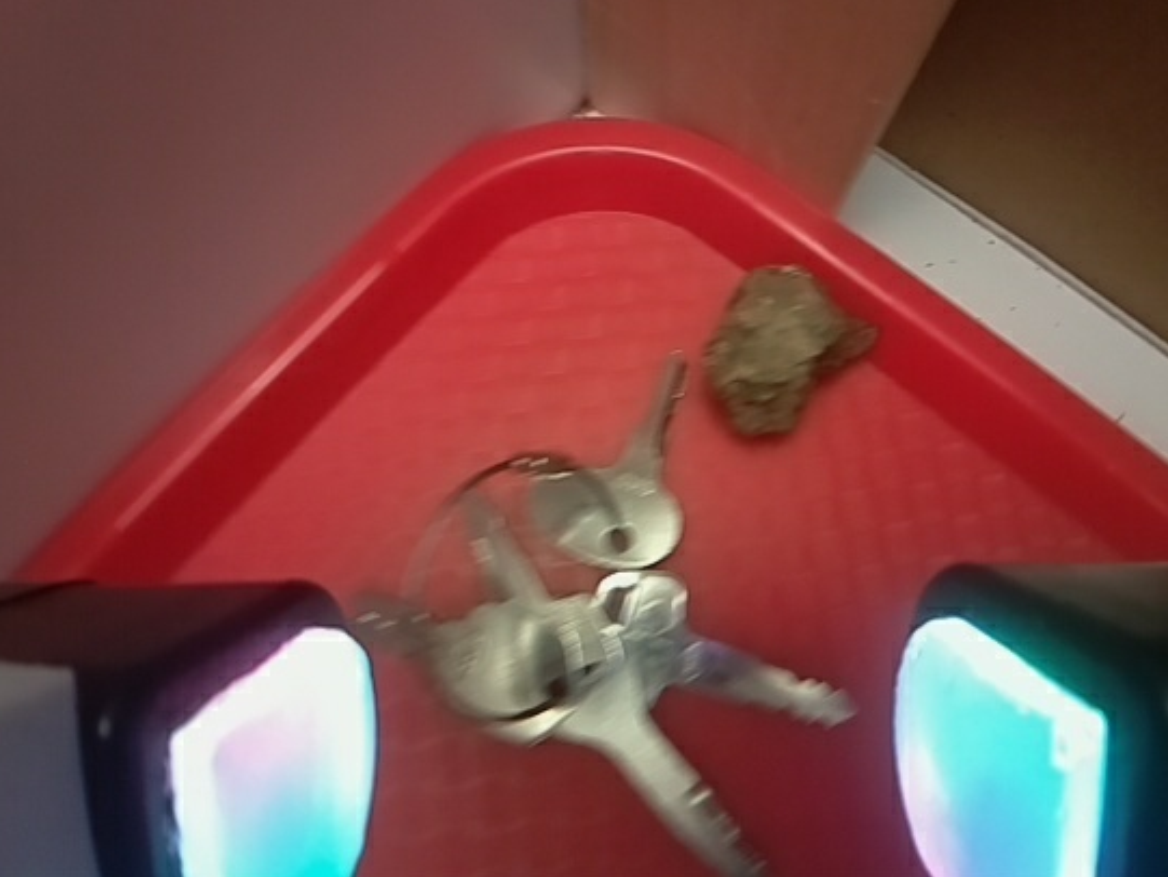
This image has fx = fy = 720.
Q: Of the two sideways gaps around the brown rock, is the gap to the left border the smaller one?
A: no
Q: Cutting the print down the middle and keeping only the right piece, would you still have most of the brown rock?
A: yes
